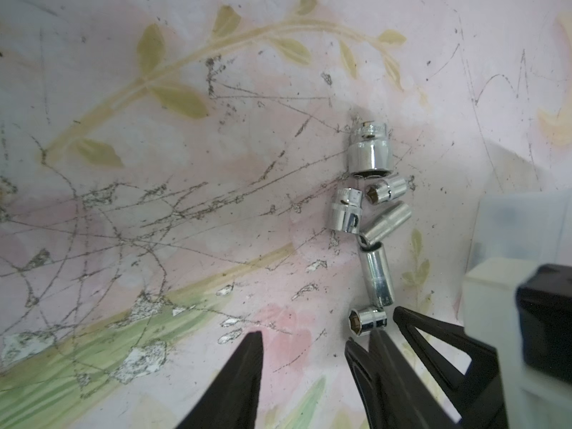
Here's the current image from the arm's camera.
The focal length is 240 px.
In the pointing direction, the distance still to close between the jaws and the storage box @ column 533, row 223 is 11.6 cm.
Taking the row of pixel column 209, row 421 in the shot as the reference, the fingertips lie above it.
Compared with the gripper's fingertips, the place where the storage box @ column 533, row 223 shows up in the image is higher.
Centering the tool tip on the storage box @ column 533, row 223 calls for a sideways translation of 18.7 cm right.
